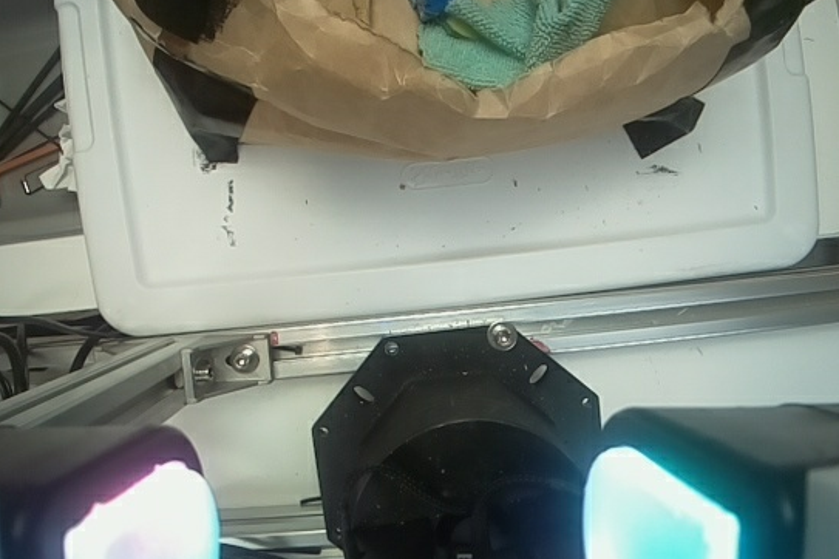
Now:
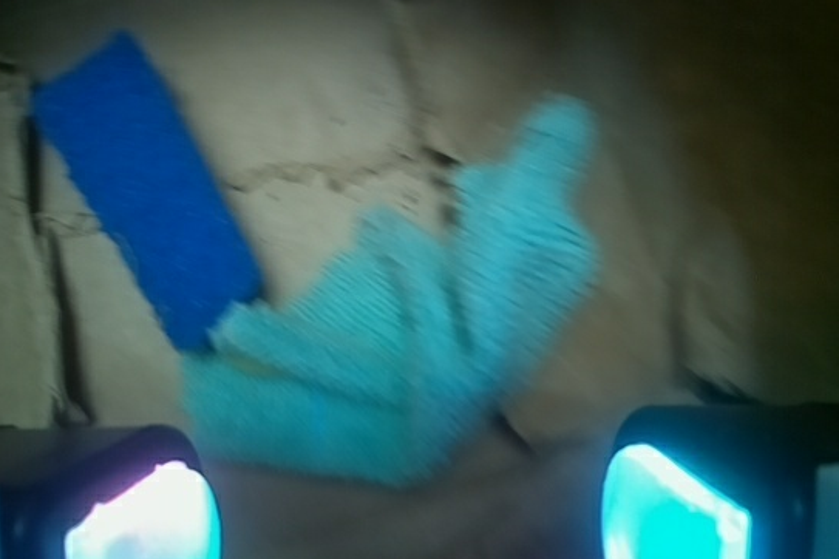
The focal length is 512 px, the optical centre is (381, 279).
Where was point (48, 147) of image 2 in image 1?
out of view
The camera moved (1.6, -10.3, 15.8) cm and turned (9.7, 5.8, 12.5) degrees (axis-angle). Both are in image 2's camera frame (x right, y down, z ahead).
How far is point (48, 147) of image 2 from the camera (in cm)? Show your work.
Same point in image 1: out of view, so can't triangulate
Depth ≈ 11.8 cm
